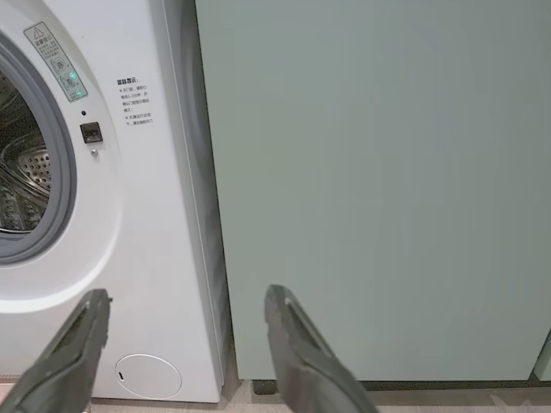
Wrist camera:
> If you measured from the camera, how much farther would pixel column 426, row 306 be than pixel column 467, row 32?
13.8 cm
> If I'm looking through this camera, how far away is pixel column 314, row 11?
37.9 cm
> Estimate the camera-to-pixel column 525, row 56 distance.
41.3 cm
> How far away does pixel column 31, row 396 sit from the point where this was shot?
5.9 cm
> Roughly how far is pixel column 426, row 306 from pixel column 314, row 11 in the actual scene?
37.8 cm
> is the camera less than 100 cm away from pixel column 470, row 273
Yes
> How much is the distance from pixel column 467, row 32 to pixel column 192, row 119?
26.6 cm
